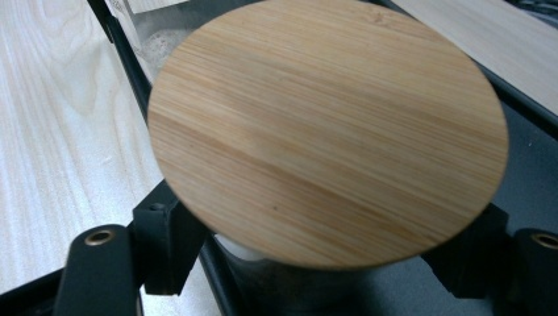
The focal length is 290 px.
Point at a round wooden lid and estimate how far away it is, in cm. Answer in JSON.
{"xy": [328, 131], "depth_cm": 4.4}
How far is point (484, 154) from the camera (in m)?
0.042
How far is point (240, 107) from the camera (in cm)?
4.6
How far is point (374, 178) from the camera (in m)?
0.040
